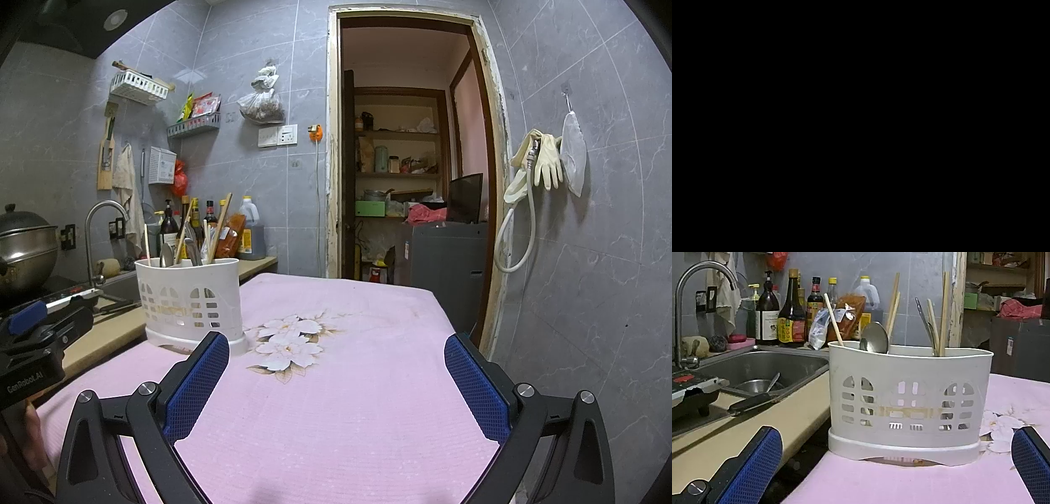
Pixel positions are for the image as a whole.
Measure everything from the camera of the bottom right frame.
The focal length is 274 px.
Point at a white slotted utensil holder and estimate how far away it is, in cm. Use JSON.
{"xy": [909, 402], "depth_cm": 28.1}
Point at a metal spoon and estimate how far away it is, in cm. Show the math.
Pixel: (875, 338)
Opposite edges: (861, 335), (888, 339)
Size in the image = √((888 - 861)² + (339 - 335)²) = 27 px
Physical size ≈ 3.4 cm
Depth = focal length × physical size / size in the image = 274 × 3.4 / 27 = 34.5 cm
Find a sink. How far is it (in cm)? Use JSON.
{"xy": [768, 369], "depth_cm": 82.3}
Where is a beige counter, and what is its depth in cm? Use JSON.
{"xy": [684, 451], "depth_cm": 23.4}
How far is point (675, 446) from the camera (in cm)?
23.7
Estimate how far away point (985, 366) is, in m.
0.287
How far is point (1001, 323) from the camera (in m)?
1.580
